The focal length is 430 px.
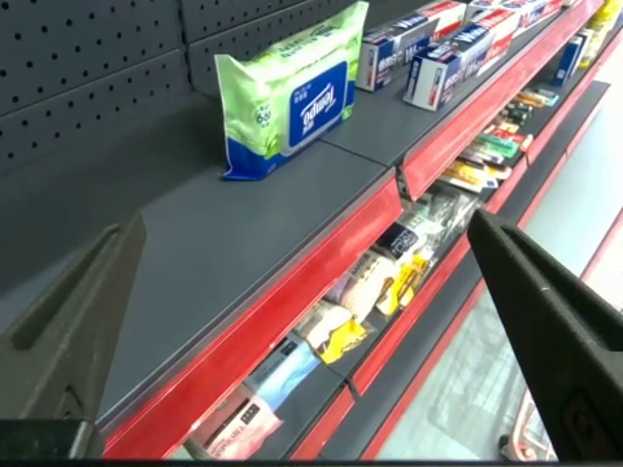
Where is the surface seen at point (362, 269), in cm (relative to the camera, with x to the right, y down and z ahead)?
(9.0, 6.5, 78.0)

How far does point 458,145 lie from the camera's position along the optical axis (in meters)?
0.519

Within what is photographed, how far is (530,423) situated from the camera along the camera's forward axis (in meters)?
1.183

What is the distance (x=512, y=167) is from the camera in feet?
3.767

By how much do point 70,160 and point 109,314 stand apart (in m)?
0.399

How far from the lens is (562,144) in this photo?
187.5cm

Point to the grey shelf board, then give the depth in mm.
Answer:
(199, 247), 335 mm

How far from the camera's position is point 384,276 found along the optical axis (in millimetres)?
785

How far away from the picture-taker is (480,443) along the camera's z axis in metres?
1.148

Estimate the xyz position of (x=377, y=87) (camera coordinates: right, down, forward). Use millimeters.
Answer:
(81, -184, 547)

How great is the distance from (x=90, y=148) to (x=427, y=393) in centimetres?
110.7

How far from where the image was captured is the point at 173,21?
505mm

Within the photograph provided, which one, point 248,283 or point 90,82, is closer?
point 248,283

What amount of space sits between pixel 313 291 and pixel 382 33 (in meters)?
0.362

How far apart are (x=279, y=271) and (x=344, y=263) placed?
0.257 feet

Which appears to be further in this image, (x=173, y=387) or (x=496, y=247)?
(x=173, y=387)

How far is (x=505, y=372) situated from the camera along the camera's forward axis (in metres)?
1.283

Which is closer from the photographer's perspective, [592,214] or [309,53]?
[309,53]
